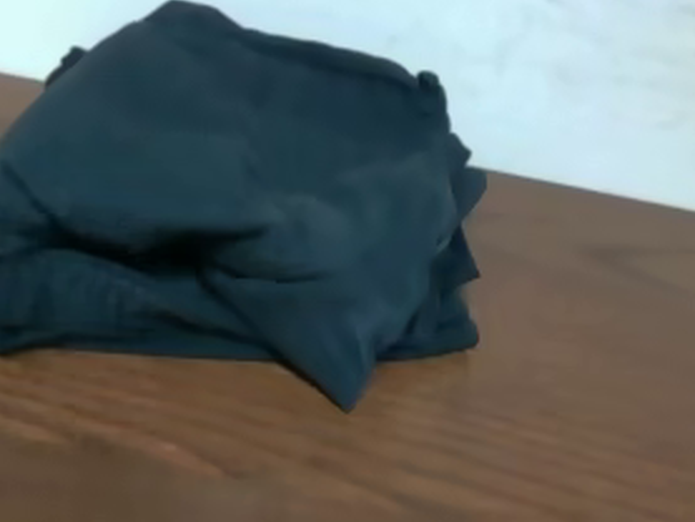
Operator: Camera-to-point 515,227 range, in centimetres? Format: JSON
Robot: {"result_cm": 54.4}
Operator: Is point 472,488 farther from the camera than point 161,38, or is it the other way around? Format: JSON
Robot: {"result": "point 161,38"}
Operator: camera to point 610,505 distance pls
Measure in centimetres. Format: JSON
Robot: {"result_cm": 34.4}
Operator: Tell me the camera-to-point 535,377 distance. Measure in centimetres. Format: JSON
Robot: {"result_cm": 40.9}
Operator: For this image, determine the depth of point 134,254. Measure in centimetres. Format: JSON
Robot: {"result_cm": 35.8}
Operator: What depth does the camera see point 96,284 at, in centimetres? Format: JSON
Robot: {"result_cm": 35.2}
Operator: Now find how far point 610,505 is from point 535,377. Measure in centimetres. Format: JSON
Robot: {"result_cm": 8.0}
